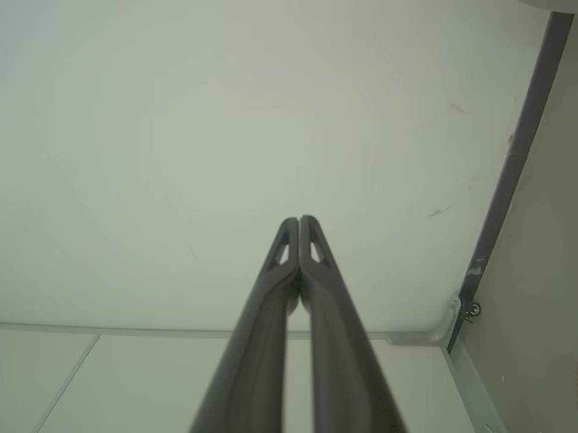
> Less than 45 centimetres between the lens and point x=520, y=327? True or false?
False
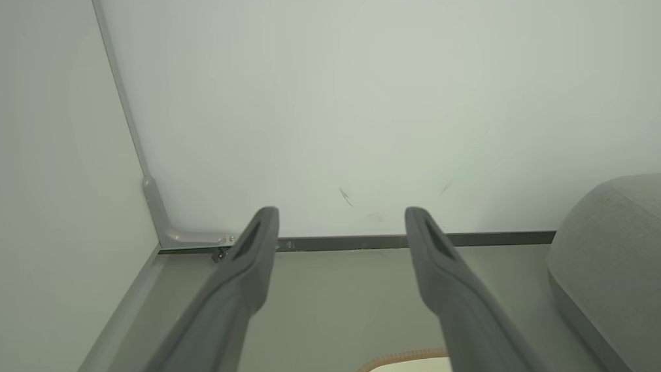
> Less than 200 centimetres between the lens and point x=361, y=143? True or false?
True
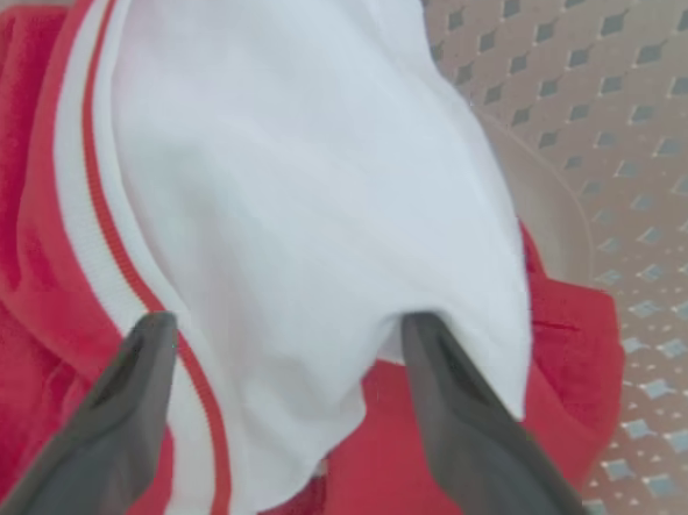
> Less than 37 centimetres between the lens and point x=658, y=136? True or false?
True
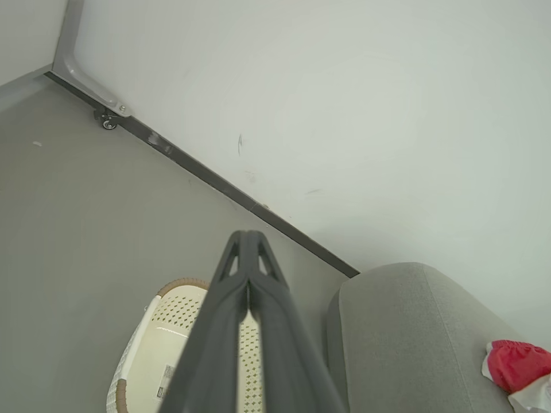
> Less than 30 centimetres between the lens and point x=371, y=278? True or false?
False
